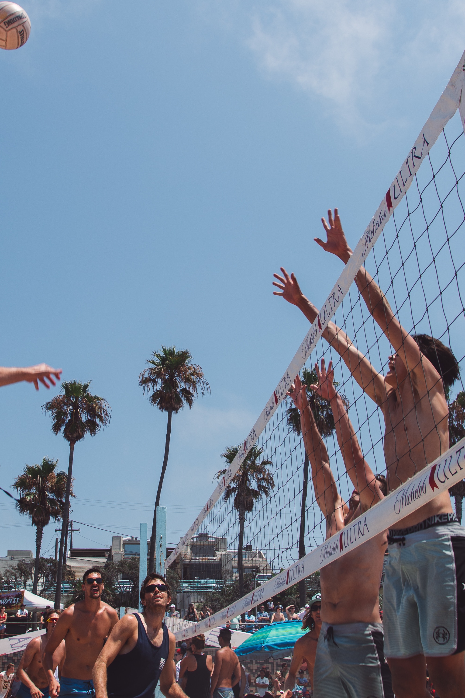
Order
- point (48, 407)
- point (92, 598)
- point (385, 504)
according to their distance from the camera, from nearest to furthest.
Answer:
point (385, 504) → point (92, 598) → point (48, 407)

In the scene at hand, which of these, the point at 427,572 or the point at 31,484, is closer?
the point at 427,572

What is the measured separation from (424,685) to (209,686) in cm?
777

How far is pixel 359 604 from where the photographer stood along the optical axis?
144 inches

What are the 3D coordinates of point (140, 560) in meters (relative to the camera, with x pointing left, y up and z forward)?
(0.91, -2.08, 7.11)

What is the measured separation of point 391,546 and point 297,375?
1.60m

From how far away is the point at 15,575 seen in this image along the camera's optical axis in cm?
5346

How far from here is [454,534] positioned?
2.95 metres

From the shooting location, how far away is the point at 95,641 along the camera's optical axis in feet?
16.9

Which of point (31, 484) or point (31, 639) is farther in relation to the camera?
point (31, 484)

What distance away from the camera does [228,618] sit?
15.6 ft

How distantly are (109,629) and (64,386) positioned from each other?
24.7 metres

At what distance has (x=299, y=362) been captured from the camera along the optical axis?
4.45m

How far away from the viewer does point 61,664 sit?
5.20 m

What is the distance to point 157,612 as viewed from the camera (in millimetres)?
4678

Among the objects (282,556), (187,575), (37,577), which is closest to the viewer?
(282,556)

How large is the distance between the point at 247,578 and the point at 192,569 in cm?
2360

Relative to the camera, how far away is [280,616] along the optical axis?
49.3ft

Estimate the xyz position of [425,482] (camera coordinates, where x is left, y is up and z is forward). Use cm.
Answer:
(-65, -45, 247)

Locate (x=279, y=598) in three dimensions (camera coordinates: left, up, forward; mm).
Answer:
(-1891, -10167, 29696)

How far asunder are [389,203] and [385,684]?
192 inches

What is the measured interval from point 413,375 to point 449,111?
3.66 ft

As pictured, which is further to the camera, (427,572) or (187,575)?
(187,575)
